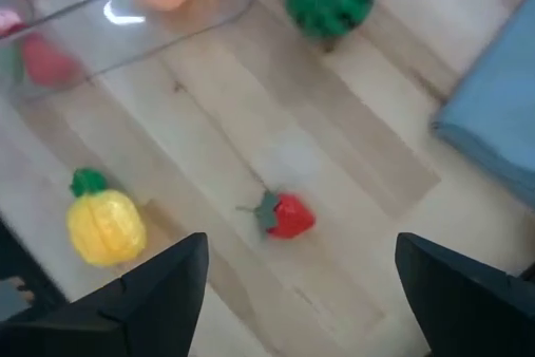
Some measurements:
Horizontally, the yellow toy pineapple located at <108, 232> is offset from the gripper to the left.
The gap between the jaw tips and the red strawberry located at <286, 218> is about 11.7 cm.
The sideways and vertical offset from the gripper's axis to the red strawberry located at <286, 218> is 0.6 cm to the left and 4.2 cm down.
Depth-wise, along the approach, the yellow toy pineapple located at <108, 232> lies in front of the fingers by 11.0 cm.
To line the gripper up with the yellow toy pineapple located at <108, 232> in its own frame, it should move 12.6 cm to the left and 5.4 cm down.
